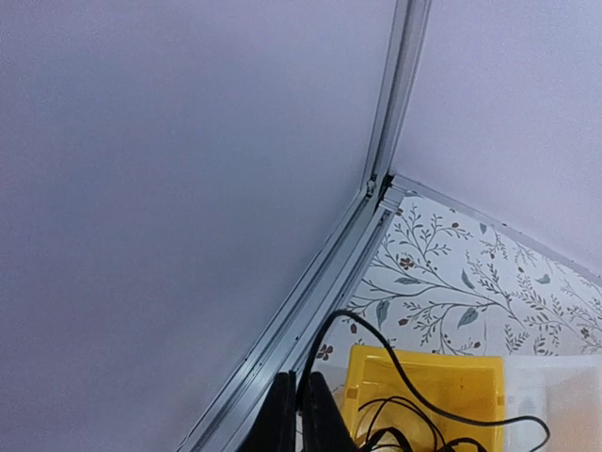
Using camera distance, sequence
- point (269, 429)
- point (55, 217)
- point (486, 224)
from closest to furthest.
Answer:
point (269, 429) < point (55, 217) < point (486, 224)

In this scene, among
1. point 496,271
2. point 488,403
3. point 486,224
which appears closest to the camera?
point 488,403

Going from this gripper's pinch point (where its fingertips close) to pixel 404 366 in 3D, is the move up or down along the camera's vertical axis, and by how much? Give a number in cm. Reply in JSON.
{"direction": "down", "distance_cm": 4.9}

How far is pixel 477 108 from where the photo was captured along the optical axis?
309 mm

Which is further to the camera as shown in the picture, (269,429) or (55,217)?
(55,217)

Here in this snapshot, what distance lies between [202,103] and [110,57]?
0.158ft

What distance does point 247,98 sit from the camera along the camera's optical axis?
0.144 m

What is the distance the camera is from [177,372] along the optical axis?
0.647 feet

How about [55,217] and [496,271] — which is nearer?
[55,217]

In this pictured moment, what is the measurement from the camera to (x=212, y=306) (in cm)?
20.5

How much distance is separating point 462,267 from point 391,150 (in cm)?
17.5

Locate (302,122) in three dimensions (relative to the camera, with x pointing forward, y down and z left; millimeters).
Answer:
(208, -66, -3)

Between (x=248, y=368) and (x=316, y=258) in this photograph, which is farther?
(x=316, y=258)

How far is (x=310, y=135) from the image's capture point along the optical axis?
22.9 cm

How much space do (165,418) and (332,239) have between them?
0.931 feet

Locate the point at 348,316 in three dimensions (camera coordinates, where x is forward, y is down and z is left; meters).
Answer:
(0.297, 0.091, -0.048)

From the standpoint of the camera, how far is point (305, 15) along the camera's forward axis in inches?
5.91

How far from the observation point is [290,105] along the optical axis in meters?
0.183

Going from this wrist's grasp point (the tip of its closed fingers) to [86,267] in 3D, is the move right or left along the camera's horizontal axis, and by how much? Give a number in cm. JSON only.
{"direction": "left", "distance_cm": 7.9}

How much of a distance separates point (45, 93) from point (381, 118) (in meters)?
0.357

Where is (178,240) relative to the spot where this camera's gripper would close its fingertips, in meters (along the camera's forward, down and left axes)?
(0.052, -0.043, 0.057)

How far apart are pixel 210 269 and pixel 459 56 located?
1.040 ft

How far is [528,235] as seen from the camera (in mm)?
374

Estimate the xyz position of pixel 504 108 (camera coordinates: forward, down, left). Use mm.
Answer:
(289, -124, -228)

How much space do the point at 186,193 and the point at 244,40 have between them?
0.235 ft

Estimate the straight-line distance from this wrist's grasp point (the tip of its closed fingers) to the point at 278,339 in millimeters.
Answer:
245

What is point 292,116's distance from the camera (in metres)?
0.191
